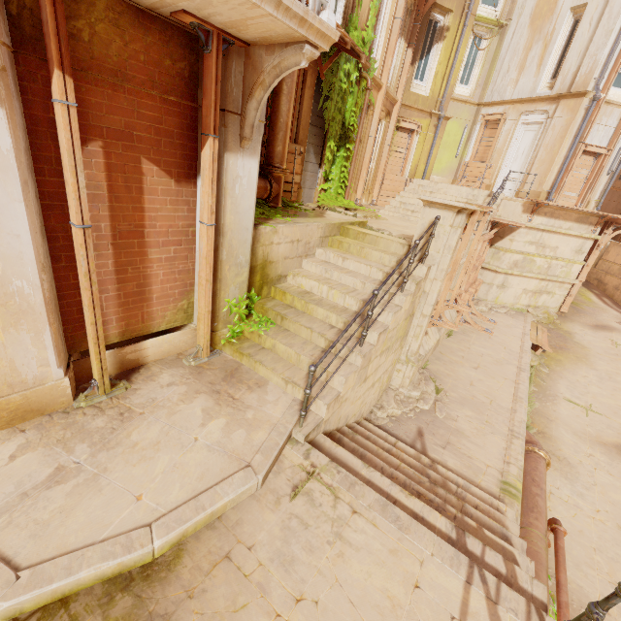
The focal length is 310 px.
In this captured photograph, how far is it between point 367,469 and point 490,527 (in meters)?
1.94

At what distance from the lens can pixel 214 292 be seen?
4.99m

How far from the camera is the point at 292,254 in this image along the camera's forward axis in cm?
647

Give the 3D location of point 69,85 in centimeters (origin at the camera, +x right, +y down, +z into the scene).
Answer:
(-210, -196, 271)

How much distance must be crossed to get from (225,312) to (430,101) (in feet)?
52.1

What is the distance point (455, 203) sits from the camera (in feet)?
19.3

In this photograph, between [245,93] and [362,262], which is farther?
[362,262]

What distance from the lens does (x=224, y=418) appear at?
4.11 metres

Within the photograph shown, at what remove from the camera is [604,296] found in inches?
735

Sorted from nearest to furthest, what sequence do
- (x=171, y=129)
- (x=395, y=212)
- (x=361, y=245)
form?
(x=171, y=129), (x=361, y=245), (x=395, y=212)

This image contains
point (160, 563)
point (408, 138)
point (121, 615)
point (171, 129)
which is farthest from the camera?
point (408, 138)

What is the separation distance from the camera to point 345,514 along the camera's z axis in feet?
11.2

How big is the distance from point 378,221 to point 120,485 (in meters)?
9.98

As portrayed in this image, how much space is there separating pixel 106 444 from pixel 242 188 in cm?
370

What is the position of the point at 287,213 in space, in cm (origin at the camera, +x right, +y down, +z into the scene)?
(-54, -228, 733)

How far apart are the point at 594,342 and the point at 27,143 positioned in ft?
62.9

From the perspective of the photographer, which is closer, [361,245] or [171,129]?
[171,129]

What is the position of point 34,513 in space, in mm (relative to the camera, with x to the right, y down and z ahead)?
(-2448, 1803, 2754)

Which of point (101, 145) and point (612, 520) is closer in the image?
point (101, 145)

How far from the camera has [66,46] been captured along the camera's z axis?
2600 millimetres

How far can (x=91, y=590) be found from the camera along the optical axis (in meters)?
2.49

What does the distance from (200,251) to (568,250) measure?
17228mm

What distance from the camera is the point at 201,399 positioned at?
435cm
